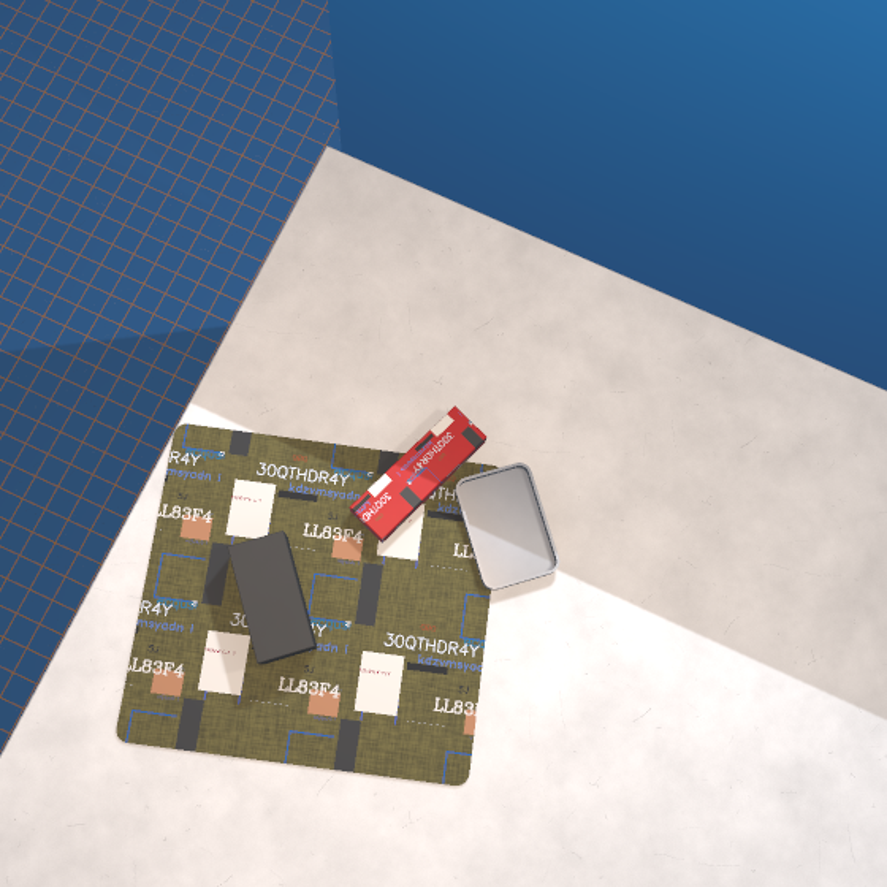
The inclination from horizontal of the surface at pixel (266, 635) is 0°.
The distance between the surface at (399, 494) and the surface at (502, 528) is 4.3 in.
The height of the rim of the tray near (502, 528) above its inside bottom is 0.4 in.
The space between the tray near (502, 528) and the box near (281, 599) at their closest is 6.7 in.
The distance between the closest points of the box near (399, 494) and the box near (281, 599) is 2.6 in.
